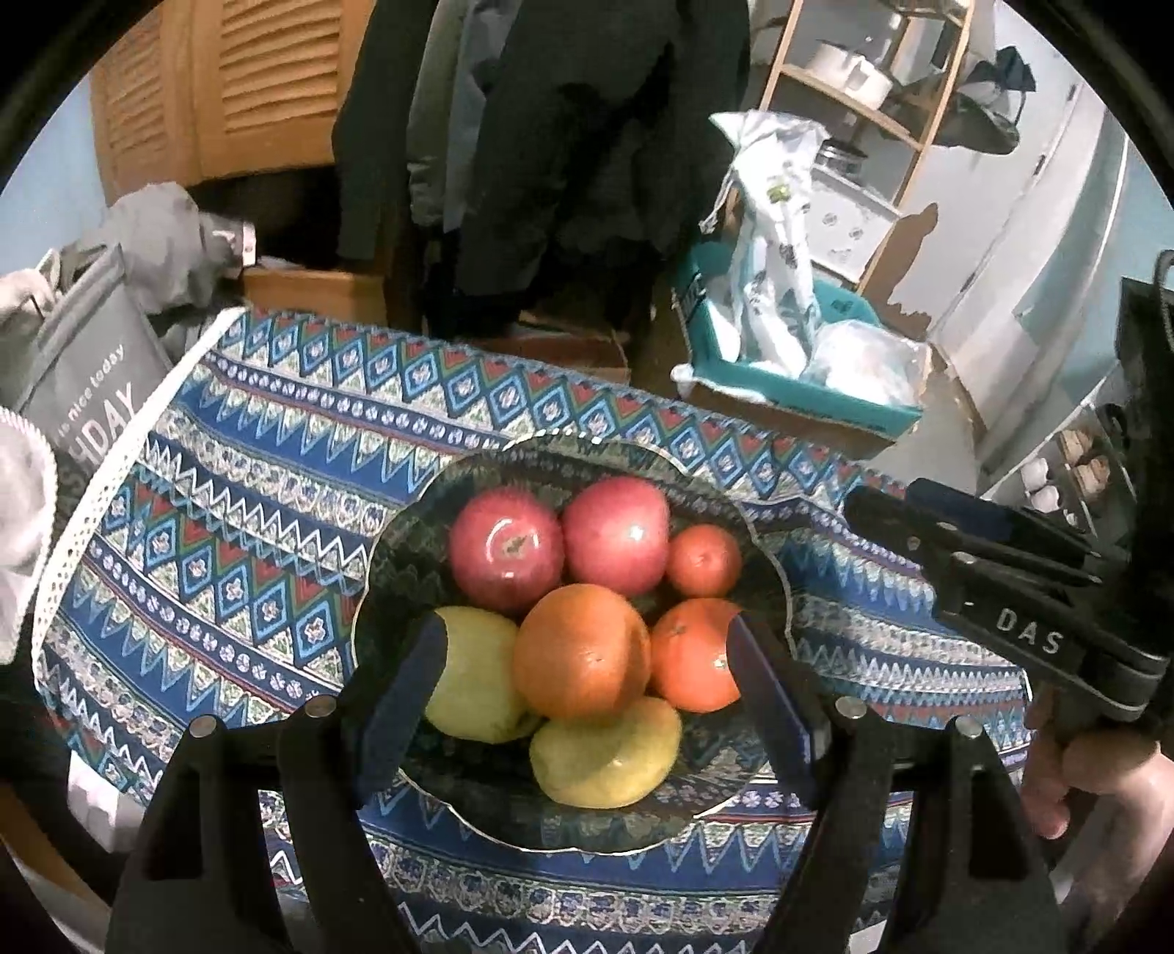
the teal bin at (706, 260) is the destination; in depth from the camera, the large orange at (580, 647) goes farther
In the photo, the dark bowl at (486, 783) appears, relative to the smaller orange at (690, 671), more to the left.
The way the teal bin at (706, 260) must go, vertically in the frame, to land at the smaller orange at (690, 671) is down.
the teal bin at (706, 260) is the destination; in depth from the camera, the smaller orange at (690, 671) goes farther
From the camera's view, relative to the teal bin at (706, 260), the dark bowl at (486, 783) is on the left.
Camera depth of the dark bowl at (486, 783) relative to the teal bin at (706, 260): closer.
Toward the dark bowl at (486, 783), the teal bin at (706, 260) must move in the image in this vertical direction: down.
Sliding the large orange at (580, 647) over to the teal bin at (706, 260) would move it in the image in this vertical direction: up.
